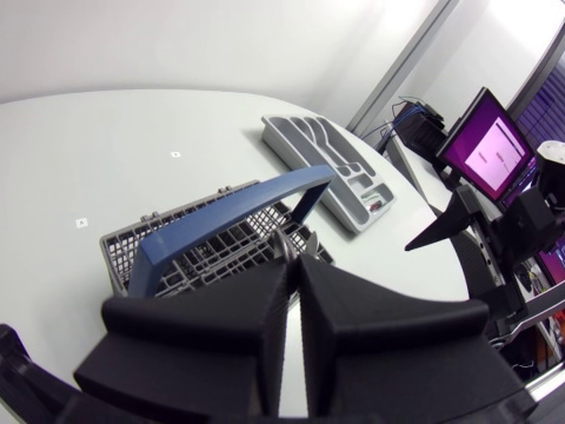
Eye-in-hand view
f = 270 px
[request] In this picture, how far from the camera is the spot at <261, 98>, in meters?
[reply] Its depth is about 0.837 m.
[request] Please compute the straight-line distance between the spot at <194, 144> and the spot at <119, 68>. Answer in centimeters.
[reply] They're about 29.2 cm apart.
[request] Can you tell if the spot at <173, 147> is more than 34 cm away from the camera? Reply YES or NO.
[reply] YES.
